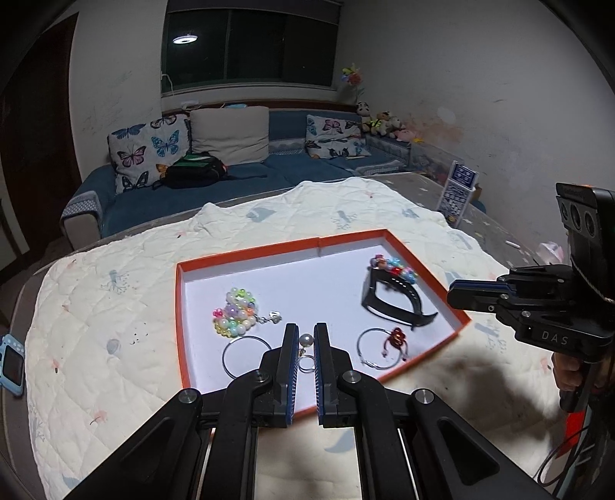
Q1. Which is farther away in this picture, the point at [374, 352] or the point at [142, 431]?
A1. the point at [374, 352]

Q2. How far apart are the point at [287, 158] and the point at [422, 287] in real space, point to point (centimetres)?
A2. around 172.7 cm

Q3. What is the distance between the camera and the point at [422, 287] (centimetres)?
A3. around 29.5 cm

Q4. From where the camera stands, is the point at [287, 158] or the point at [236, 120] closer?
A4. the point at [236, 120]

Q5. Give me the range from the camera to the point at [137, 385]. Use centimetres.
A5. around 16.0 cm

